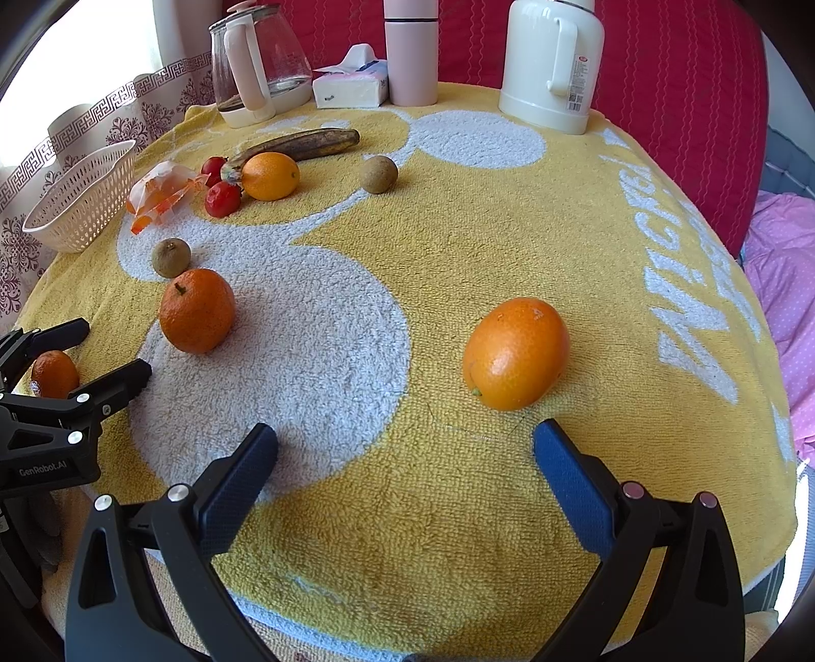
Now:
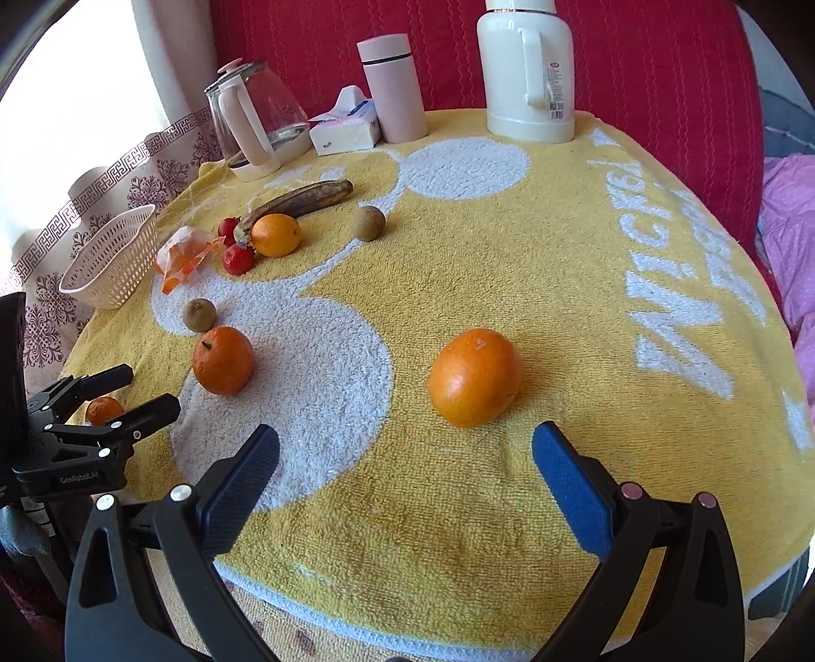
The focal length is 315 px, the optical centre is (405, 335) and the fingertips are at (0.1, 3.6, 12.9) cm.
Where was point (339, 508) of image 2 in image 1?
[349, 506]
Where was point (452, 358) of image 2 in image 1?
[505, 326]
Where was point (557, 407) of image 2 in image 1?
[589, 394]
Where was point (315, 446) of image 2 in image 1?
[312, 426]
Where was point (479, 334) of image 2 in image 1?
[532, 303]
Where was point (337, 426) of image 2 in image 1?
[342, 401]
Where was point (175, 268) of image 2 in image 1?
[149, 204]
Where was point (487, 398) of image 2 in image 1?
[542, 376]
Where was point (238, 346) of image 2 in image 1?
[219, 292]
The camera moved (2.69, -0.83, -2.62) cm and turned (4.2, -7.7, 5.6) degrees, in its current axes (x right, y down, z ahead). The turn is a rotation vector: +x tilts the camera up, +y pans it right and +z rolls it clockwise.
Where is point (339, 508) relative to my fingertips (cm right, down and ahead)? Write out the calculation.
Match in image 1: (349, 506)
Lens distortion: noticeable, but triangulation still works here
Corrected for the turn = (349, 506) rotated by (-4.2, 7.7, -5.6) degrees = (409, 538)
Parallax in x = 409 − 339 = 70 px
Pixels from centre = 409 − 405 = 4 px
Depth = (focal length × move right − pixels from centre × move ahead) / parallax = (315 × 2.69 − 4 × (-2.62)) / 70 = (847.35 − (-10.48)) / 70 = 857.83 / 70 = 12.3 cm
Right of the camera ≈ -2.9 cm
Down from the camera ≈ 7.8 cm
From the fingertips = (right, down, depth) − fingertips = (-2.9, 7.8, 12.3) − (0.1, 3.6, 12.9) = (-3.0, 4.2, -0.6) cm
Between the fingers? no
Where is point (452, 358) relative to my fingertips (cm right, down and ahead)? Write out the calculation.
Match in image 1: (505, 326)
Lens distortion: small
Corrected for the turn = (505, 326) rotated by (-4.2, 7.7, -5.6) degrees = (554, 337)
Parallax in x = 554 − 452 = 102 px
Pixels from centre = 554 − 405 = 149 px
Depth = (focal length × move right − pixels from centre × move ahead) / parallax = (315 × 2.69 − 149 × (-2.62)) / 102 = (847.35 − (-390.38)) / 102 = 1237.73 / 102 = 12.1 cm
Right of the camera = (x − centre x) × depth / focal length = (452 − 405) × 12.1 / 315 = 1.8 cm
Down from the camera = (y − centre y) × depth / focal length = (358 − 335) × 12.1 / 315 = 0.9 cm
From the fingertips = (right, down, depth) − fingertips = (1.8, 0.9, 12.1) − (0.1, 3.6, 12.9) = (1.7, -2.7, -0.8) cm
Between the fingers? no
